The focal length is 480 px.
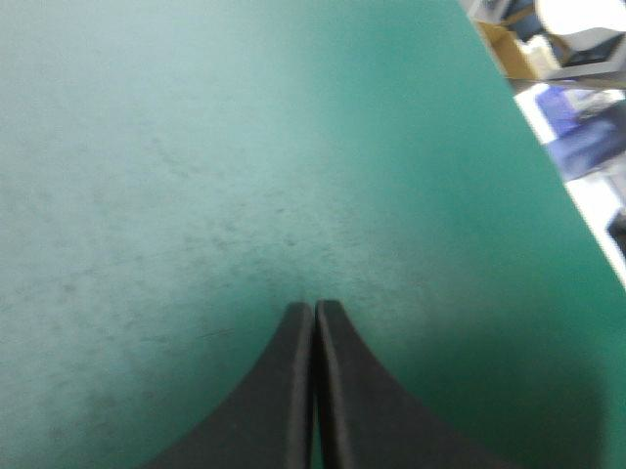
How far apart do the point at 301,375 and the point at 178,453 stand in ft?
0.093

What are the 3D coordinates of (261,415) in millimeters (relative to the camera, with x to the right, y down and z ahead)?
(-7, 30, 71)

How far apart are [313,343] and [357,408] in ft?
0.092

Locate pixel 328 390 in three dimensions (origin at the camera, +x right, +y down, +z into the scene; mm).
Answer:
(3, 30, 82)

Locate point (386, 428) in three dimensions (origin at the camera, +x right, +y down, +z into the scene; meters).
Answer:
(0.011, 0.030, 0.067)

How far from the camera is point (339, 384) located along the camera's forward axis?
0.262 feet

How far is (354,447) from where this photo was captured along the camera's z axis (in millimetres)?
62

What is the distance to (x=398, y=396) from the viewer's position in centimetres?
7.6

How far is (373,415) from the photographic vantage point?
0.071 m

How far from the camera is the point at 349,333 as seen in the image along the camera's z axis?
0.098 m

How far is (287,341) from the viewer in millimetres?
95

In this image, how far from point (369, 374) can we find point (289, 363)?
0.047ft

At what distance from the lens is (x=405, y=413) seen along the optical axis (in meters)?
0.071

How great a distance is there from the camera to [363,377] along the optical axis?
0.268 feet

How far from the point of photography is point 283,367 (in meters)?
0.086
